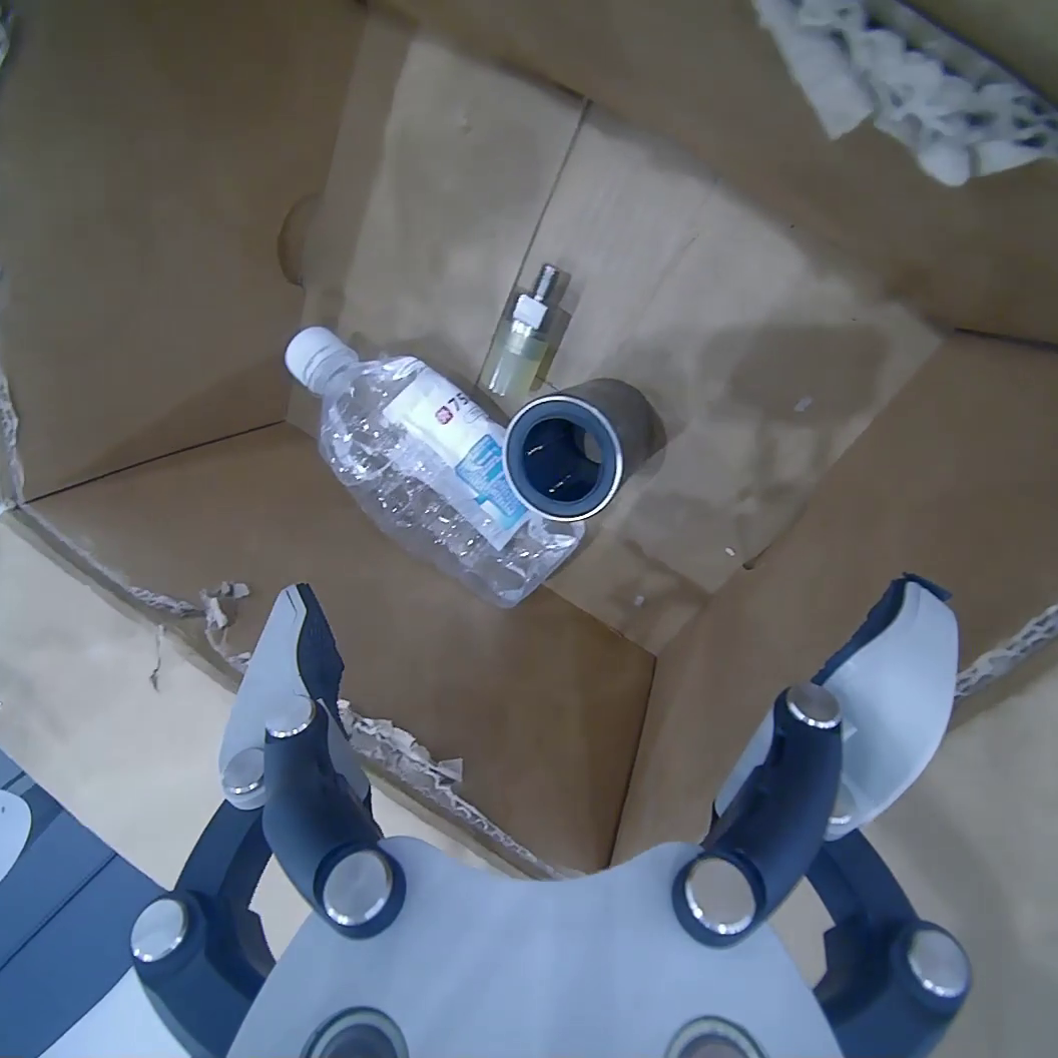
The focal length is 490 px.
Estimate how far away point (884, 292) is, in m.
0.188
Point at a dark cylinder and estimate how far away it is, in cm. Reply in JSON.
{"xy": [571, 452], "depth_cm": 23.5}
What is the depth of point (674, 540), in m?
0.271
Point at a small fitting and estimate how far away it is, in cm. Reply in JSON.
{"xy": [523, 336], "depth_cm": 24.3}
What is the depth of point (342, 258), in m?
0.265
